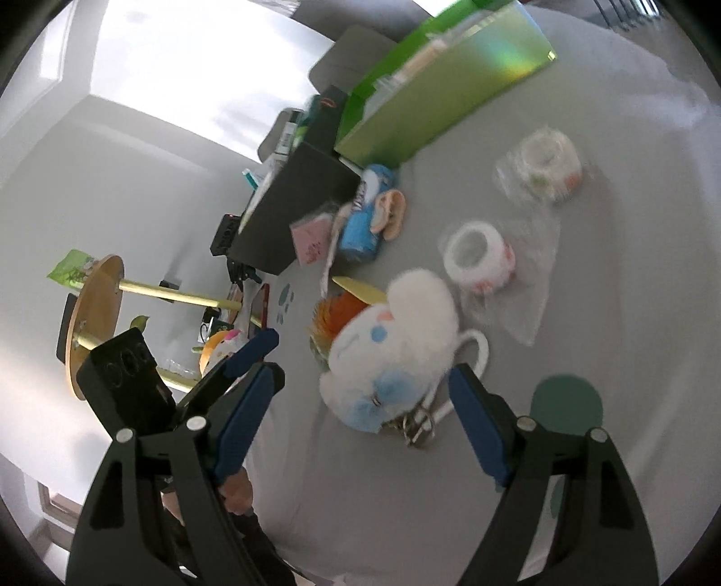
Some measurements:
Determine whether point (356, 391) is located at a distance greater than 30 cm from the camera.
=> no
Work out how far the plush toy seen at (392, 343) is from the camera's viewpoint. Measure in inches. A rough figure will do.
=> 6 in
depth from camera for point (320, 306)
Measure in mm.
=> 252 mm
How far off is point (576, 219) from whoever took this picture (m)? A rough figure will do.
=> 0.12 m
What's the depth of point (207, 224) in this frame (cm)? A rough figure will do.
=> 118 cm
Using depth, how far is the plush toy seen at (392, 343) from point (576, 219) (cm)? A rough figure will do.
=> 13 cm
